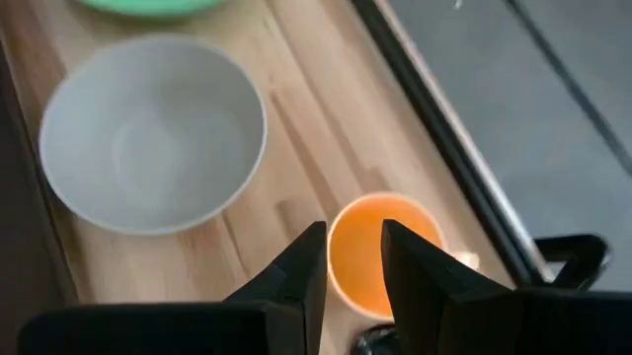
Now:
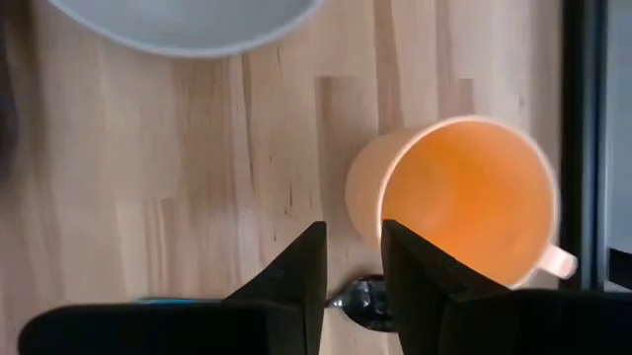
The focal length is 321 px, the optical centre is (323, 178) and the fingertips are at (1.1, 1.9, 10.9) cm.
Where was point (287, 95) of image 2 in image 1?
[259, 224]
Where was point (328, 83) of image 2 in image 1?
[282, 205]
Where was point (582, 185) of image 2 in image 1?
[483, 208]
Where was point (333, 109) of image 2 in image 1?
[291, 219]
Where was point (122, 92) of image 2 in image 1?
[147, 267]
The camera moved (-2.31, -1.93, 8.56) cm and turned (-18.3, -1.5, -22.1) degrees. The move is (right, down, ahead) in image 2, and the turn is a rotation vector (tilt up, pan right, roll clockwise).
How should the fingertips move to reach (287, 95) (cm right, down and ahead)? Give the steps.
In image 1: (259, 224)
Lens distortion: small, but the point shifts too little to triangulate reliably
Depth ≈ 21.3 cm
Right of the camera = (x - centre x) * depth / focal length = (287 - 323) * 21.3 / 321 = -2.4 cm
Down from the camera = (y - centre y) * depth / focal length = (95 - 178) * 21.3 / 321 = -5.5 cm
From the fingertips = (right, down, depth) - fingertips = (-2.4, -5.5, 21.3) - (1.1, 1.9, 10.9) = (-3.5, -7.4, 10.4) cm
Would the fingertips close on that exact spot? no
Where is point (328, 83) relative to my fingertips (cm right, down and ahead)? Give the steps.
In image 1: (282, 205)
Lens distortion: small
Without the rotation = (282, 205) rotated by (18.3, 1.5, 22.1) degrees = (302, 87)
Parallax in x = 302 - 328 = -26 px
Pixels from centre = 302 - 323 = -21 px
Depth = (focal length * move right - pixels from centre * move ahead) / parallax = (321 * (-2.31) - (-21) * 8.56) / (-26) = (-741.51 - (-179.76)) / (-26) = -561.75 / (-26) = 21.6 cm
Right of the camera = (x - centre x) * depth / focal length = (328 - 323) * 21.6 / 321 = 0.3 cm
Down from the camera = (y - centre y) * depth / focal length = (83 - 178) * 21.6 / 321 = -6.4 cm
From the fingertips = (right, down, depth) - fingertips = (0.3, -6.4, 21.6) - (1.1, 1.9, 10.9) = (-0.8, -8.3, 10.7) cm
Would the fingertips close on that exact spot? no
